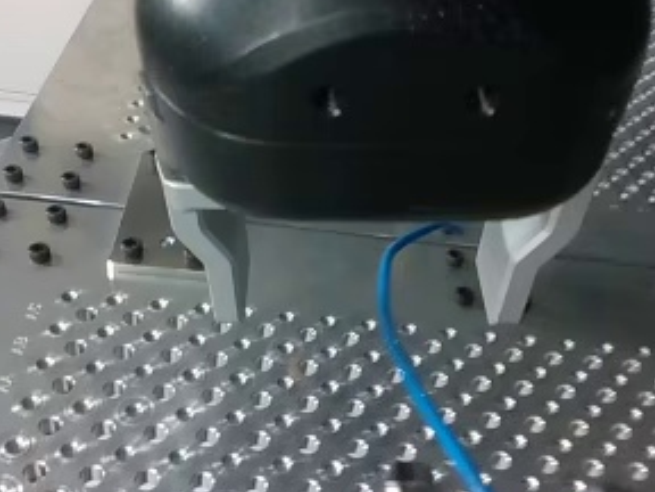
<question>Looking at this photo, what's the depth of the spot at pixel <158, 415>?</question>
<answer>10.8 in or so.</answer>
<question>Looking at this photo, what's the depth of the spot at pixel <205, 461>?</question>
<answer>10.3 in or so.</answer>
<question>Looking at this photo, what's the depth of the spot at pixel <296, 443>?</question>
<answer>10.8 in or so.</answer>
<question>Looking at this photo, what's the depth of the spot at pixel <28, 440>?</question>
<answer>10.1 in or so.</answer>
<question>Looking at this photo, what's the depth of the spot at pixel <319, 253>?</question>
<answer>14.5 in or so.</answer>
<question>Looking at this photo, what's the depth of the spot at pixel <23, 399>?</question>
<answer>10.7 in or so.</answer>
